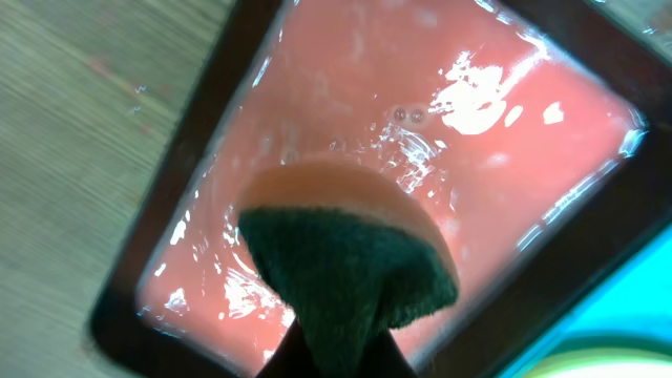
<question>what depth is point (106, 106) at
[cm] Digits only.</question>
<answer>18</answer>
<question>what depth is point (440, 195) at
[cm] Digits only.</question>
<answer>18</answer>
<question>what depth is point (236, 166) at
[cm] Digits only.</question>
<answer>18</answer>
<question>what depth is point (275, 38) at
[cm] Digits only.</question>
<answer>16</answer>
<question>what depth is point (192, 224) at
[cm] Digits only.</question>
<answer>20</answer>
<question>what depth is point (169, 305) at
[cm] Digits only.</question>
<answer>22</answer>
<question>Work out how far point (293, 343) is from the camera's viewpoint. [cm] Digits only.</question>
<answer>6</answer>
